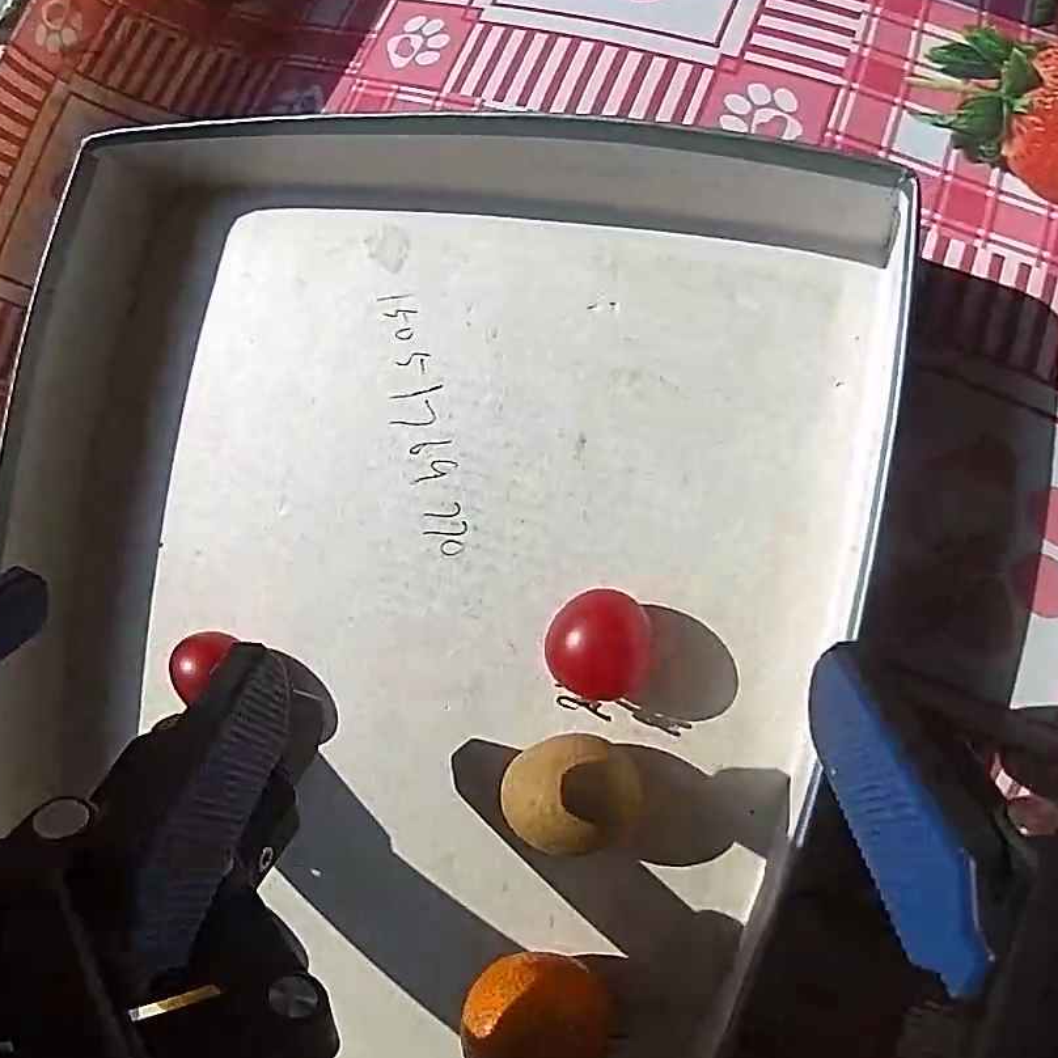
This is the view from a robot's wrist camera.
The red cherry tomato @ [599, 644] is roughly 0.021 meters across.
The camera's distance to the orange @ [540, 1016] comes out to 0.133 meters.
